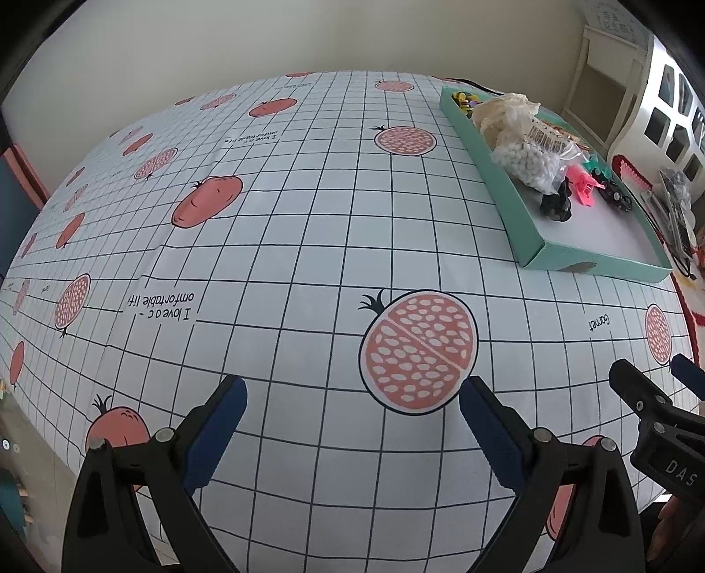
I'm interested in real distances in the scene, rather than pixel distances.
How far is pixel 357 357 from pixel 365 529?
0.09 meters

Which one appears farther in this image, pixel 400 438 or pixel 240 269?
pixel 240 269

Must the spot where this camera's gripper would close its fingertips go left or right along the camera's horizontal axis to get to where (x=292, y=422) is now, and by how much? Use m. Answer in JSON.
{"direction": "left", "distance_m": 0.028}

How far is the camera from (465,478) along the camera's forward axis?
0.10m

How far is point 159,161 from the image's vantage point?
0.854 feet

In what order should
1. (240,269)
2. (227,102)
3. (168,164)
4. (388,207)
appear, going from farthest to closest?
(227,102) → (168,164) → (388,207) → (240,269)

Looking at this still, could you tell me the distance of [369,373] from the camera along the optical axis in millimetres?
131

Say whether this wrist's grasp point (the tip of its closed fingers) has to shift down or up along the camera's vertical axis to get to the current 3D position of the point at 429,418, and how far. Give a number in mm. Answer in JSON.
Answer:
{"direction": "down", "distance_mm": 21}

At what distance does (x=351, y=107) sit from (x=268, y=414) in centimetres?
35.2

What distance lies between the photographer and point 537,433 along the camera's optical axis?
63mm

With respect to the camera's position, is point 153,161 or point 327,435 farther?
point 153,161

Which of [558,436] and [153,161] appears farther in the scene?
[153,161]

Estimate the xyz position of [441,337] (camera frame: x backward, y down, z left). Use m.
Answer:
(-0.139, 0.018, -0.048)

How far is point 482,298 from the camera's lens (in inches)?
5.87

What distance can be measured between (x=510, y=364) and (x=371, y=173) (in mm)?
177

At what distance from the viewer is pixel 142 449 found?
0.05 meters

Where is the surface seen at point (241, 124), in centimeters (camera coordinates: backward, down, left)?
(-28.0, -23.5, 14.5)

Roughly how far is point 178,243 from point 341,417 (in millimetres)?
177

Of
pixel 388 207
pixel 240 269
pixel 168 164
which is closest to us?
pixel 240 269

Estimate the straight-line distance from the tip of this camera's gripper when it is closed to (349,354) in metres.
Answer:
0.01

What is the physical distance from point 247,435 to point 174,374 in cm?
5.9

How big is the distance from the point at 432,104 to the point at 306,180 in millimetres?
254

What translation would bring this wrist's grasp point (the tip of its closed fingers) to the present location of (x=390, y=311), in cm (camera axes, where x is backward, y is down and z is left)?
(-1.6, -3.0, -2.1)

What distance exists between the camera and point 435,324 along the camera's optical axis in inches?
5.60

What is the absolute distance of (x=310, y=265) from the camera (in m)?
0.16

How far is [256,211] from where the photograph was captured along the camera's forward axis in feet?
0.62

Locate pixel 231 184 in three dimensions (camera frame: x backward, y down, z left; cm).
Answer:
(-21.1, -10.8, 10.9)
